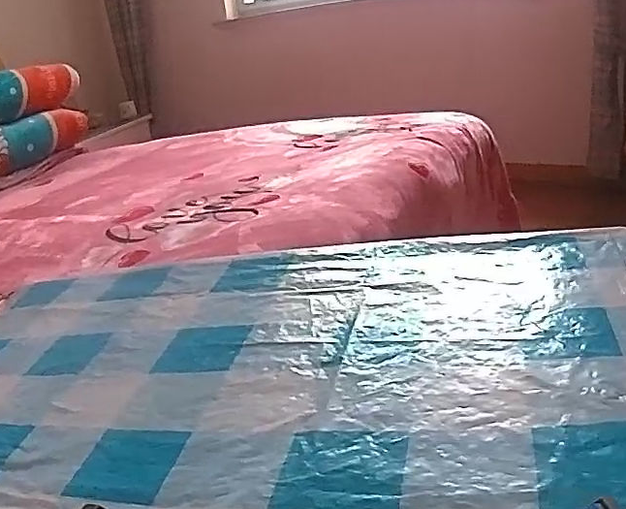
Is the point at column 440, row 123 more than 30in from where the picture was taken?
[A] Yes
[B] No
[A] Yes

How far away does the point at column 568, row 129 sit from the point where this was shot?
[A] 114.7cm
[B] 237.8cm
[B] 237.8cm

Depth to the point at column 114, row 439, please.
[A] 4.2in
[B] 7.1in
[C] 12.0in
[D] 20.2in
[C] 12.0in

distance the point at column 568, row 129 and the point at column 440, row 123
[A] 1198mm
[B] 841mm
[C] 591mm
[A] 1198mm

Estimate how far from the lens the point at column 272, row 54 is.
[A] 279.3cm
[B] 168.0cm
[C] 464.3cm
[A] 279.3cm

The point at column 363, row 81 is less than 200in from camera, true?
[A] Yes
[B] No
[A] Yes

